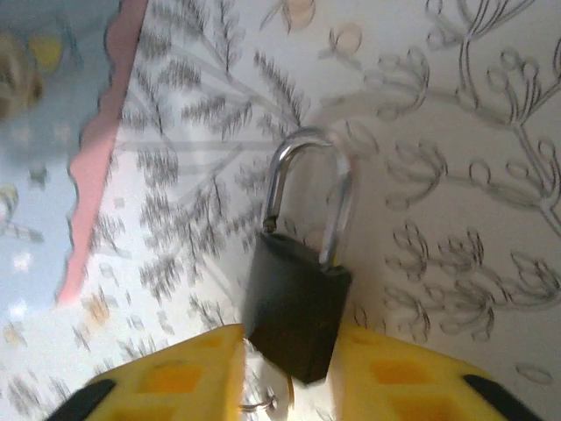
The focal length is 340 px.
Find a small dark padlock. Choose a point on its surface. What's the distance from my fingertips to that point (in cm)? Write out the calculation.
Where the fingertips would meet: at (287, 340), depth ~ 9.3 cm
Small dark padlock: at (296, 288), depth ~ 8.6 cm
Forward = object depth - fingertip depth = 8.6 - 9.3 = -0.7 cm
Right of the fingertips ~ 0.2 cm
Down from the fingertips ~ -1.6 cm
Straight-line distance = sqrt(forward**2 + right**2 + down**2) = sqrt((-0.7)**2 + 0.2**2 + (-1.6)**2) = 1.8 cm
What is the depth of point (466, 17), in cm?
8.0
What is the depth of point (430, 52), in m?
0.083
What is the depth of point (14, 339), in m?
0.158
